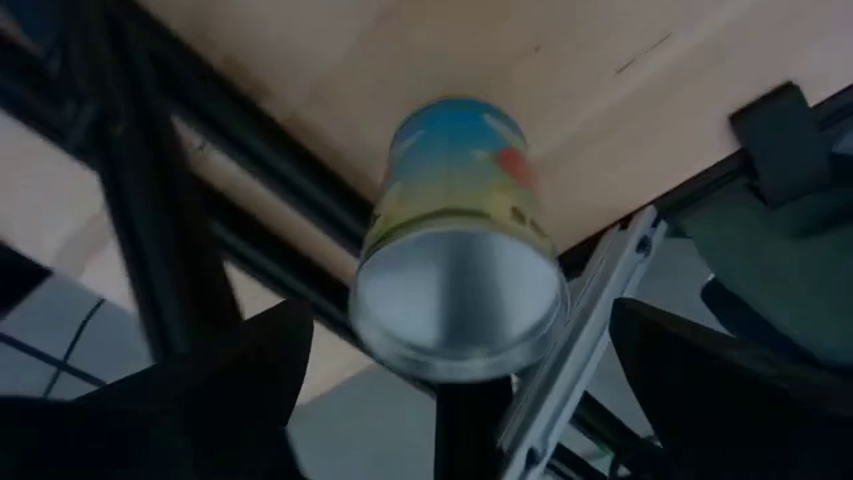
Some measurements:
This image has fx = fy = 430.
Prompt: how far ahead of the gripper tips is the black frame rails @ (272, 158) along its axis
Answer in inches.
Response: Around 4.7 inches

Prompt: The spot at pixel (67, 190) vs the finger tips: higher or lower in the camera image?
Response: Higher

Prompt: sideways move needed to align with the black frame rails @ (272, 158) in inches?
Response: 3.5 inches left

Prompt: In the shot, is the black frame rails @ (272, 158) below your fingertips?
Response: No

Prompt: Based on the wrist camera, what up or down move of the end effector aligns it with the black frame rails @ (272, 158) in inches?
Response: 0.9 inches up

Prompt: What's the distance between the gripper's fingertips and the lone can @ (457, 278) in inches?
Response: Around 1.6 inches

